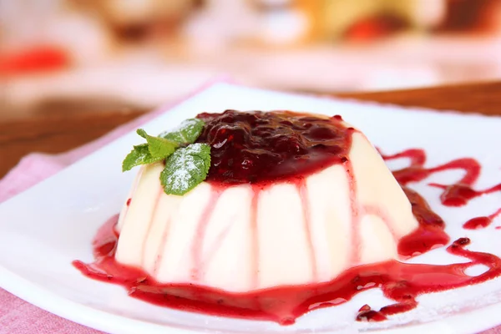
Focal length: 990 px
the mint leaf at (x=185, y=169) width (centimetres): 1.1
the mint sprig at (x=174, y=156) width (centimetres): 2.3
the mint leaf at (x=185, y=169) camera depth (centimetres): 27.5
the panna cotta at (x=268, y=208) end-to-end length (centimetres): 8.0
